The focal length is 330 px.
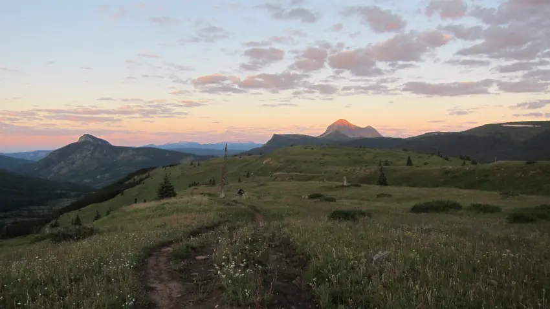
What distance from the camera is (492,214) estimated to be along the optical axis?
82.1 feet

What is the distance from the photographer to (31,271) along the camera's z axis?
375 inches

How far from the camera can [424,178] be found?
6084cm

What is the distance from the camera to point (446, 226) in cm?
1631

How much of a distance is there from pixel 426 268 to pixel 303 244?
4891 millimetres

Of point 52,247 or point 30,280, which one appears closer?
point 30,280

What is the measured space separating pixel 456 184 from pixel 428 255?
50.3m

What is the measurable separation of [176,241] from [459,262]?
38.9 feet

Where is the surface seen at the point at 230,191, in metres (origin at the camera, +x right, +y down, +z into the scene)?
(-9.15, 7.44, 66.50)

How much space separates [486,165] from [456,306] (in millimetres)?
58417

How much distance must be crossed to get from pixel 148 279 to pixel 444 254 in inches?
332

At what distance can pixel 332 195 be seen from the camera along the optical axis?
147ft

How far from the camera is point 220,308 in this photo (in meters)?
7.20

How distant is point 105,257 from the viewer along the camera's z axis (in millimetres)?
11117

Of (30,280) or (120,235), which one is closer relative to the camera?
(30,280)

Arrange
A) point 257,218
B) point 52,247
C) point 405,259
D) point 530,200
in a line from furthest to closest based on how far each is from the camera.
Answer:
point 530,200
point 257,218
point 52,247
point 405,259

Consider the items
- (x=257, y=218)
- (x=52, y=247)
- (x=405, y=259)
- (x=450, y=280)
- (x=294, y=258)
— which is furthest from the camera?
(x=257, y=218)

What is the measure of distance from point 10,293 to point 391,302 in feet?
28.9

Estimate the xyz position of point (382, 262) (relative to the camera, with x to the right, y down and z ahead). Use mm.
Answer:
(2827, 2844, 8578)

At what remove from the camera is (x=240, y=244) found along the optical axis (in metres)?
12.5

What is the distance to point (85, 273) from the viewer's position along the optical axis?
9.30 m

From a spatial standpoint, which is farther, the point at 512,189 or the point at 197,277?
the point at 512,189

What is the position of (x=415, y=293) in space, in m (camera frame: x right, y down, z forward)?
(2.84, 2.81, 6.62)
